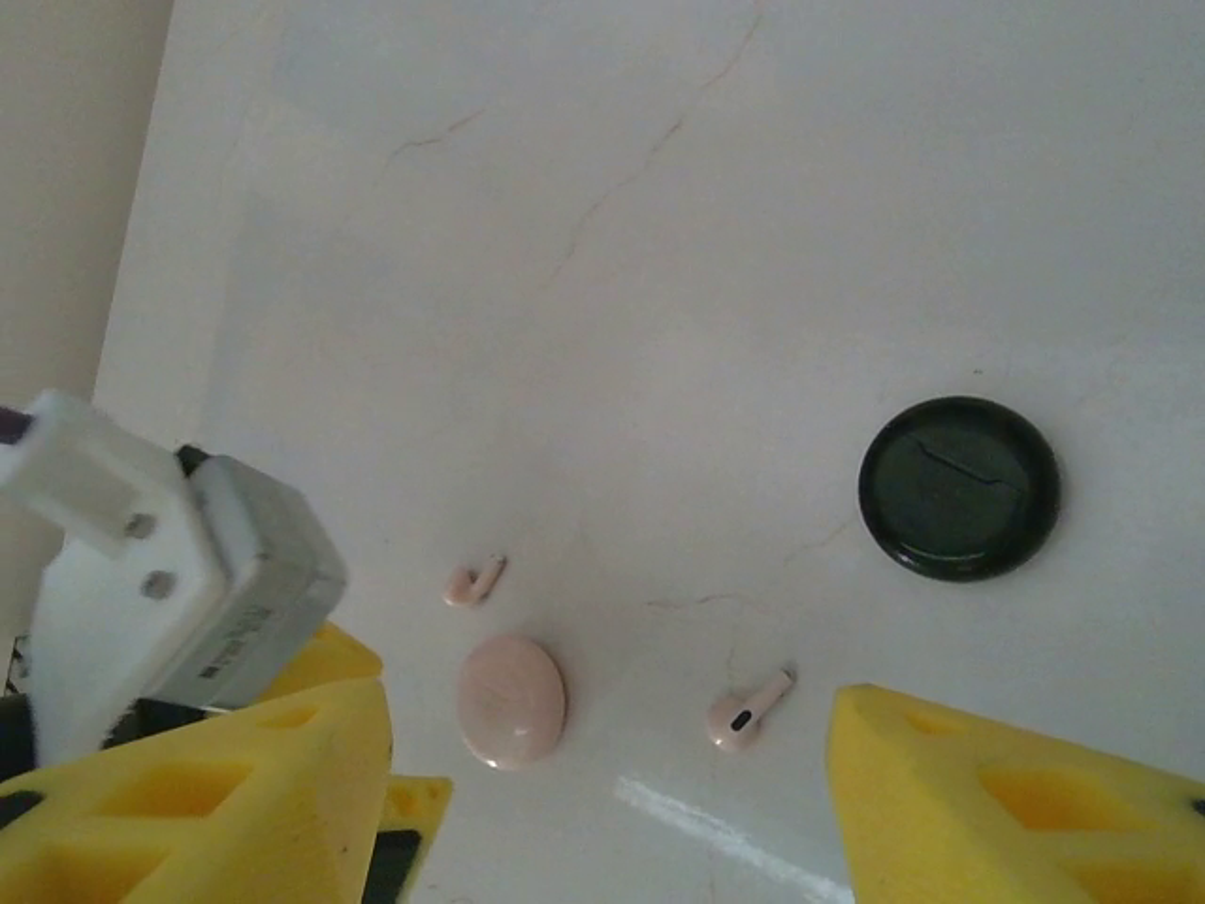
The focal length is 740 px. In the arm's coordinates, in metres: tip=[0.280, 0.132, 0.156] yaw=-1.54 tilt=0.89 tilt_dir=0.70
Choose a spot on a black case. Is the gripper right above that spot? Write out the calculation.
Black case: pixel (961, 486)
Where the gripper would land: (920, 649)
Gap right in the image ≈ 0.018 m
Gap up in the image ≈ 0.042 m
Image right, in the arm's axes = (cos(yaw), sin(yaw)) = (cos(-1.54), sin(-1.54)) = (0.031, -1.000)
Image up, in the arm's axes = (-sin(yaw), cos(yaw)) = (1.000, 0.031)
Move = gap right * image right + gap up * image up = 0.018 * (0.031, -1.000) + 0.042 * (1.000, 0.031) = (0.043, -0.017) m
Target = tip + move = (0.280, 0.132) + (0.043, -0.017) = (0.323, 0.115) m
Distance to move = sqrt(0.043^2 + (-0.017)^2) = 0.046 m
Lined up (within 0.02 m)? 0.046 >= 0.02, so no
